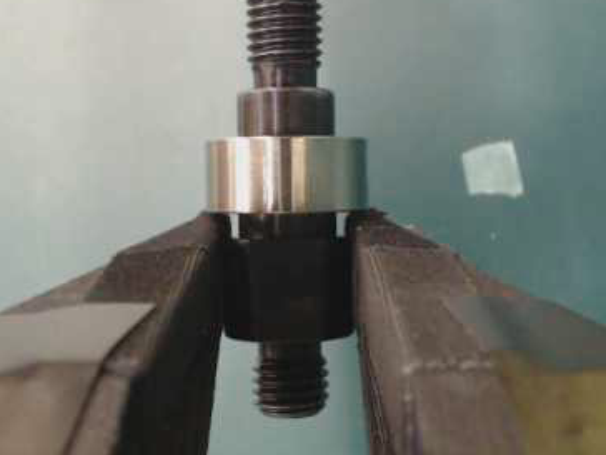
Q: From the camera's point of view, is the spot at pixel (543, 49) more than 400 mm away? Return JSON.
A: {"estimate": false}
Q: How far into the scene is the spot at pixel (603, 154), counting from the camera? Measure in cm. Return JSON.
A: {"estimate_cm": 21.3}
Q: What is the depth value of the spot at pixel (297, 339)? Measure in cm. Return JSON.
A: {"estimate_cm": 15.4}
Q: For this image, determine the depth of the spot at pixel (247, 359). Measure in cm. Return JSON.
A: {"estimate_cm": 21.2}
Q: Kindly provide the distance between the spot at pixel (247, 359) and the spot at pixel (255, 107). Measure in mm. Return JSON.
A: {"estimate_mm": 70}
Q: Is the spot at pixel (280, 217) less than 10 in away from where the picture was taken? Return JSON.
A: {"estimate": true}
